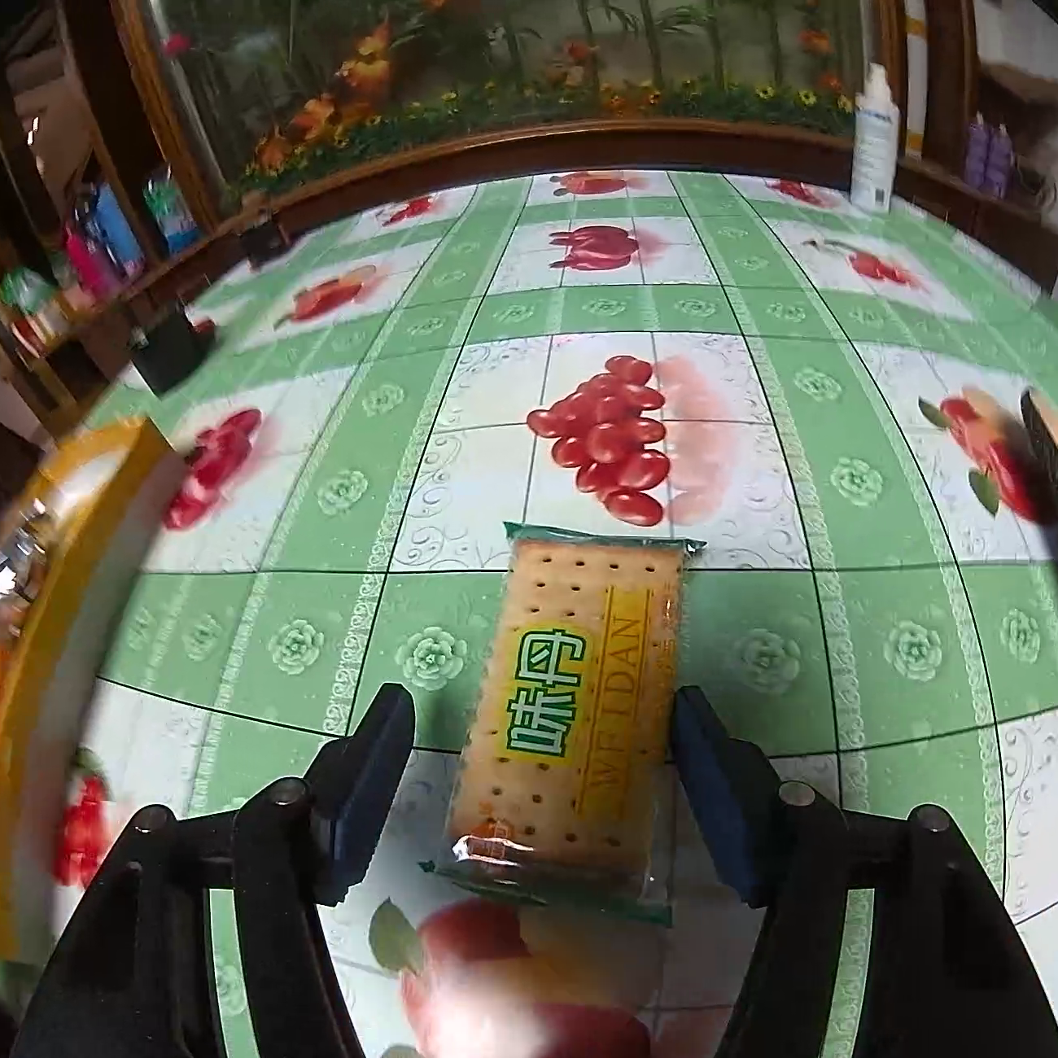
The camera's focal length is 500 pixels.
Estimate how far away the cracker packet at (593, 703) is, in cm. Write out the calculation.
Actual span ≈ 4.6 cm
Endpoints: (482, 682), (670, 719)
Span in pixels = sqrt((670 - 482)^2 + (719 - 682)^2) = 192 px
Depth = focal length * actual span / span in pixels = 500 * 4.6 / 192 = 12.0 cm
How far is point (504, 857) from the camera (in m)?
0.10
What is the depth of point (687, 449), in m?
0.18
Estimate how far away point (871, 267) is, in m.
0.25
